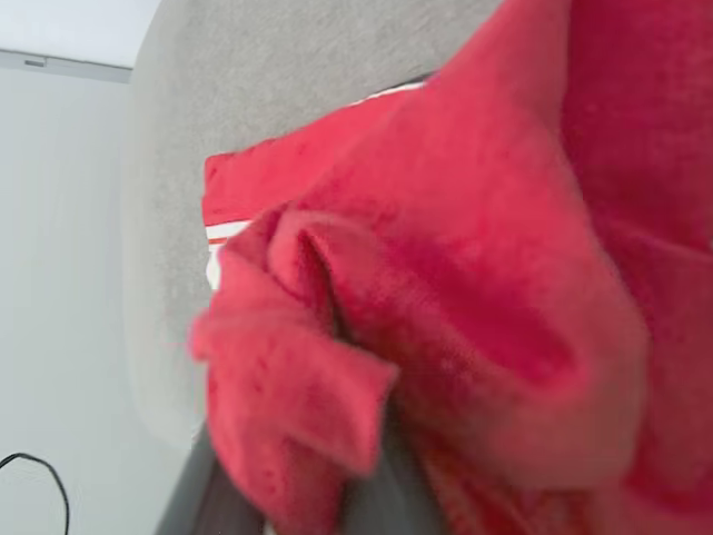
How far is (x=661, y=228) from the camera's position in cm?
12.3

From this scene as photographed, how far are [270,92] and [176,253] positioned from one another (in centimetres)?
18.7

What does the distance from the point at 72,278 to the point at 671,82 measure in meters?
1.047

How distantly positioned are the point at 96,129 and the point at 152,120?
64.4cm

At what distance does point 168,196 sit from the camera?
469 millimetres

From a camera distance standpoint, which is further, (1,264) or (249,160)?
(1,264)

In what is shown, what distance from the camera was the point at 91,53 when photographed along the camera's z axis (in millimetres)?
995

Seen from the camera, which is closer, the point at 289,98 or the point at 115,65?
the point at 289,98

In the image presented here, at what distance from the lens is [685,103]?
0.121 metres

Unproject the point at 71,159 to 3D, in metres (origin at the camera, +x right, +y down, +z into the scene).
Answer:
(-0.561, -0.215, 1.026)

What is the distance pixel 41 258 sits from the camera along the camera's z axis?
3.181 feet

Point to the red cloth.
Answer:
(510, 270)

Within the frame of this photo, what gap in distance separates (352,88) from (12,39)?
974 millimetres

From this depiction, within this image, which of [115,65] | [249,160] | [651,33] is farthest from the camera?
[115,65]

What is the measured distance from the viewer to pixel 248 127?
331 millimetres

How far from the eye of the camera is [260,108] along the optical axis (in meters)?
0.320

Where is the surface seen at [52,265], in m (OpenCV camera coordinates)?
(-0.574, -0.006, 0.978)

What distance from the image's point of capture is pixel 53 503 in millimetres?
882
